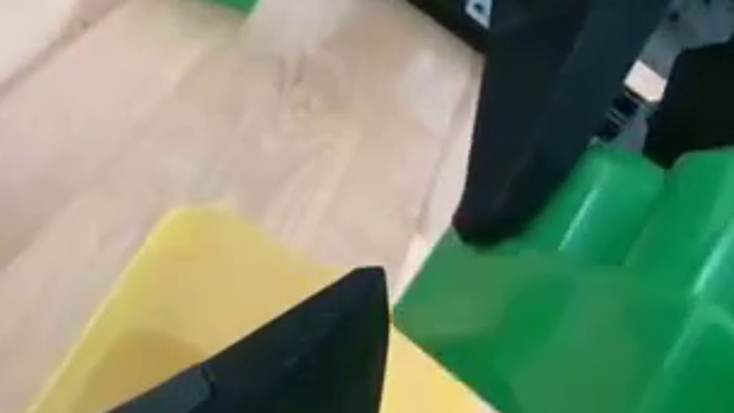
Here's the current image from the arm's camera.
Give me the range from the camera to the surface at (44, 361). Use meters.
It's 0.290 m away.

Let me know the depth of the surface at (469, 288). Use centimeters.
It's 11.0 cm away.

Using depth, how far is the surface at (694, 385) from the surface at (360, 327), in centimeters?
roughly 3.9 cm

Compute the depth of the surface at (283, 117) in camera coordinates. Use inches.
About 16.6 in from the camera.

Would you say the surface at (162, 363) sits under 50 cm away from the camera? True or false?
True

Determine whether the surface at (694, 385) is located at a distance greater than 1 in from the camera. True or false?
True

